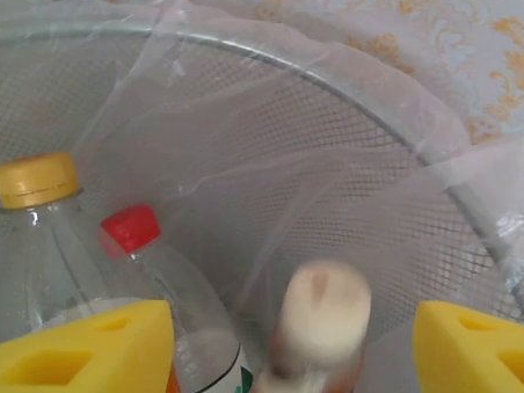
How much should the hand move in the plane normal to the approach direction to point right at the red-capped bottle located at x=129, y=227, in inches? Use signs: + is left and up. +3.5, -2.8
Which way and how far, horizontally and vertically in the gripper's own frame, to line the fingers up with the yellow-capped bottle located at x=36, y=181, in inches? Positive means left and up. +4.2, -0.8
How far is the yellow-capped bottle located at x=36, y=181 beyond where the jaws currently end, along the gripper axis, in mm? 94
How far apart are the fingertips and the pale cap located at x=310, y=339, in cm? 4.2
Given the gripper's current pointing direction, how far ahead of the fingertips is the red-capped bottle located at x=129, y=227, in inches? 5.3
